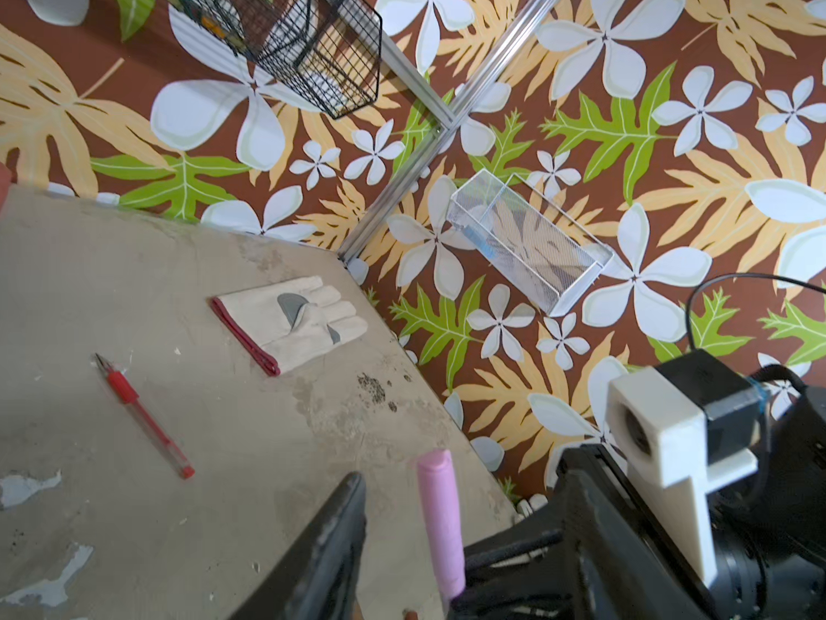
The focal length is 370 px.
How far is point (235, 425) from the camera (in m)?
0.394
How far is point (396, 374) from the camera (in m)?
0.686
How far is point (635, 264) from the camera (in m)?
0.668
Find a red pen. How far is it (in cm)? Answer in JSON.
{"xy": [115, 378], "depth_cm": 33.4}
